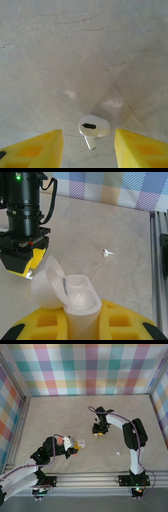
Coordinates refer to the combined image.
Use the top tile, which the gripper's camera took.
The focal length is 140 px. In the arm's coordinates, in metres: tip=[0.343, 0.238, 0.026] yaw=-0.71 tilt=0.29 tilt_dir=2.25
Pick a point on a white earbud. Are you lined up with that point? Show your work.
White earbud: at (93, 127)
Where the gripper would land: (88, 135)
Offset right in the image ≈ 0.004 m
Offset up in the image ≈ 0.006 m
Image right, in the arm's axes = (cos(yaw), sin(yaw)) = (cos(-0.71), sin(-0.71)) = (0.758, -0.652)
Image up, in the arm's axes = (-sin(yaw), cos(yaw)) = (0.652, 0.758)
Move = offset right × image right + offset up × image up = 0.004 × (0.758, -0.652) + 0.006 × (0.652, 0.758) = (0.007, 0.002) m
Goal = tip + move = (0.343, 0.238) + (0.007, 0.002) = (0.350, 0.240) m
Distance to move = √(0.007² + 0.002²) = 0.007 m
Lined up (within 0.02 m)? 0.007 < 0.02, so yes
